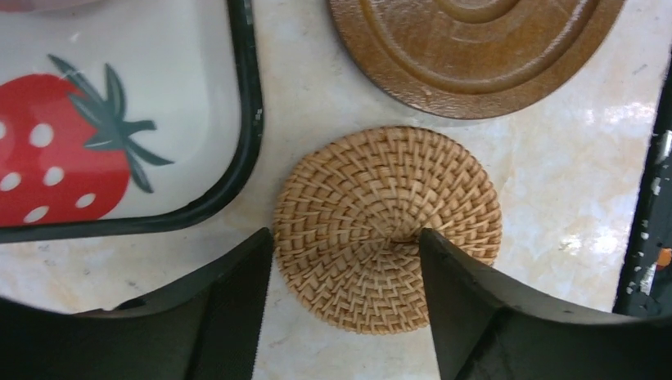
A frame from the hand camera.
| the surface at (x=319, y=168) compared to the surface at (x=165, y=310), nearer | surface at (x=165, y=310) |
| the surface at (x=299, y=275) compared to the dark brown coaster at pixel (x=471, y=44), nearer | dark brown coaster at pixel (x=471, y=44) |
| camera depth of the tan woven coaster at pixel (x=386, y=216) (centimeters) | 14.5 |
| the surface at (x=321, y=267) depth estimate (centimeters) | 15.2 |
| viewer distance to the surface at (x=427, y=197) (centimeters) | 14.4 |
| the dark brown coaster at pixel (x=471, y=44) ↔ the tan woven coaster at pixel (x=386, y=216) distance (centimeters) | 7.3 |
| the surface at (x=399, y=138) depth value (centimeters) | 14.0 |
